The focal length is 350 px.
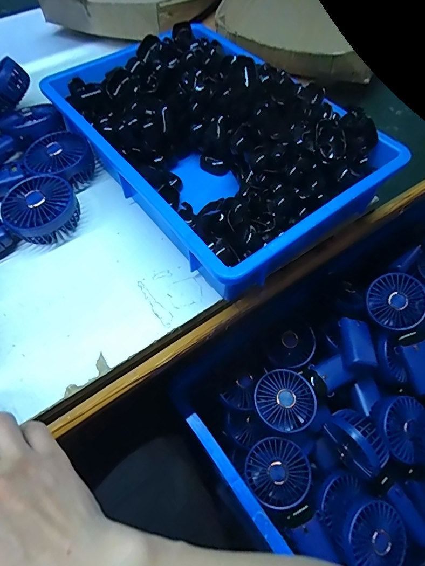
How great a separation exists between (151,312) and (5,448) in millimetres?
193

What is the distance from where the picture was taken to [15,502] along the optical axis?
207 mm

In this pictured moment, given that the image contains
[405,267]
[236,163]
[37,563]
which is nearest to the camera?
[37,563]

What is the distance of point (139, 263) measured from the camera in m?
0.429

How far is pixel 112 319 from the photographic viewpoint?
39.0 cm

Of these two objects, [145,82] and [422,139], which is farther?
[422,139]

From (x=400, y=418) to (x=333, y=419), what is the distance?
0.092 metres

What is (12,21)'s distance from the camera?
0.795 metres

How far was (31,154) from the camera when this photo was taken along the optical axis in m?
0.487

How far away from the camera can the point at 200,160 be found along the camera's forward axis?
51.6 cm

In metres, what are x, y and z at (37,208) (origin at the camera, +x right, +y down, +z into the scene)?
(-0.212, -0.091, 0.428)

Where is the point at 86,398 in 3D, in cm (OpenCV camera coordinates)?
(-13.2, 12.0, 36.9)

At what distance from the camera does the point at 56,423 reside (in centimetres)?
35.6

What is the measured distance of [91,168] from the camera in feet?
1.629

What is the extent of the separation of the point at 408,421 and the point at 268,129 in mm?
433

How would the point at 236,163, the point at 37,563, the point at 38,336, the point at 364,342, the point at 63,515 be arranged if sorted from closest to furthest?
1. the point at 37,563
2. the point at 63,515
3. the point at 38,336
4. the point at 236,163
5. the point at 364,342

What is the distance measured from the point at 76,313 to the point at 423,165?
554 millimetres

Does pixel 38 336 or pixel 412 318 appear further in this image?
pixel 412 318

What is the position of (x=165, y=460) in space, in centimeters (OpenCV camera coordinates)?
(-6.0, 22.8, 45.3)

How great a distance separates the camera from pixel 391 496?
0.457 meters

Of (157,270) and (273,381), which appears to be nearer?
(157,270)

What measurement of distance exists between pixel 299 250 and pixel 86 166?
31.0cm

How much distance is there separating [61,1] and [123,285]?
65.2cm
